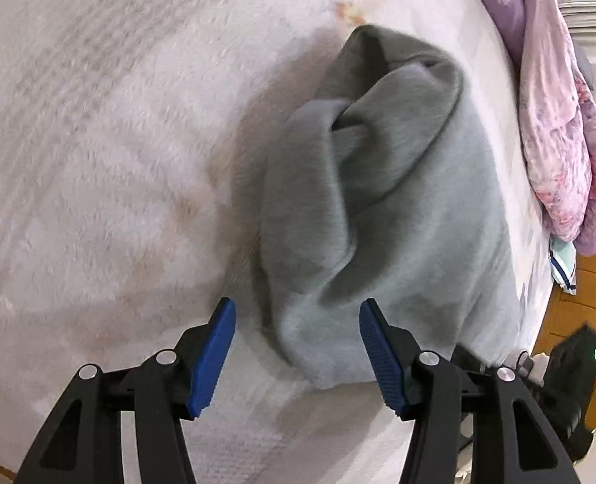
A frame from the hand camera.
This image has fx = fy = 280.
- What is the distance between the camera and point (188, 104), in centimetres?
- It's roughly 10.9 centimetres from the lens.
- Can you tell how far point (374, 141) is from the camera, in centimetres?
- That's 11.4 centimetres.
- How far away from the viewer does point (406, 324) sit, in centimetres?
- It's about 16.8 centimetres away.
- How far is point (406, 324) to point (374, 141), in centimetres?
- Somewhere around 11.9 centimetres.
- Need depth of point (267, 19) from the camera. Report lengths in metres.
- Point (267, 19) sits about 0.117 metres away.
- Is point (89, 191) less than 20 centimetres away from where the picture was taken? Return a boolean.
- true
